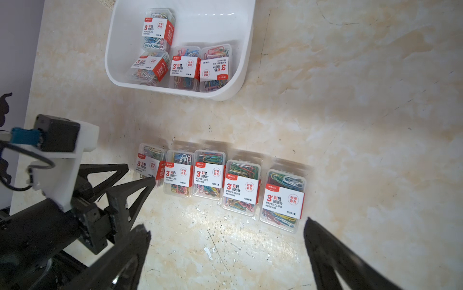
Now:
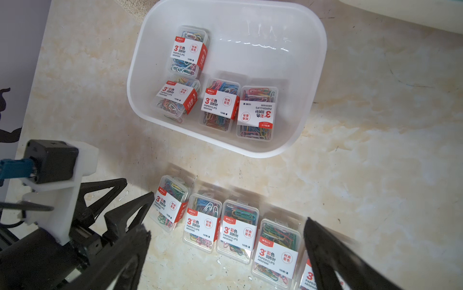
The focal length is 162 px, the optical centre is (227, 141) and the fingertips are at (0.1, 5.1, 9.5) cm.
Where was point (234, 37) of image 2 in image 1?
[195, 11]
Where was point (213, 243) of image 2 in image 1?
[189, 189]
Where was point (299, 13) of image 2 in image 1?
out of view
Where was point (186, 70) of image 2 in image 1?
[156, 45]
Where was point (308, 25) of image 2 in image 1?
out of view
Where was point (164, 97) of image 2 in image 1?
[137, 68]
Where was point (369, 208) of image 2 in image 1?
[317, 135]
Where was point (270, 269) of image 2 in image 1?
[237, 200]
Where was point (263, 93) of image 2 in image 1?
[219, 51]
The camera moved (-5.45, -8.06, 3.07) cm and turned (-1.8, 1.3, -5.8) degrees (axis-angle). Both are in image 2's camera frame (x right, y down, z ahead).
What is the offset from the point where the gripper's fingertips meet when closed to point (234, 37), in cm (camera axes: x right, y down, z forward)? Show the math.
Match in image 1: (195, 11)
Lens distortion: small, but non-square pixels can throw off triangulation
Depth by eye ≈ 25.4 cm
Right of the camera ≈ 1.3 cm
Down from the camera ≈ -15.1 cm
From the fingertips = (right, down, depth) - fingertips = (1.3, -15.1, 25.4) - (0.1, 5.1, 9.5) = (1.2, -20.2, 15.9) cm
Between the fingers? no
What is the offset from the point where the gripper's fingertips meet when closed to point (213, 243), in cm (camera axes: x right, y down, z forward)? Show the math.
Match in image 1: (189, 189)
Lens distortion: small
With the camera's turn undone = (189, 189) rotated by (1.8, -1.3, 5.8) degrees = (181, 180)
Parallax in y = 180 - 243 = -63 px
Pixels from centre = 180 - 141 = 39 px
Depth = (focal length * move down - pixels from centre * move ahead) / parallax = (162 * (-8.06) - 39 * 3.07) / (-63) = (-1305.72 - 119.73) / (-63) = -1425.45 / (-63) = 22.6 cm
Right of the camera ≈ -1.9 cm
Down from the camera ≈ 13.2 cm
From the fingertips = (right, down, depth) - fingertips = (-1.9, 13.2, 22.6) - (0.1, 5.1, 9.5) = (-2.0, 8.1, 13.1) cm
Between the fingers? no
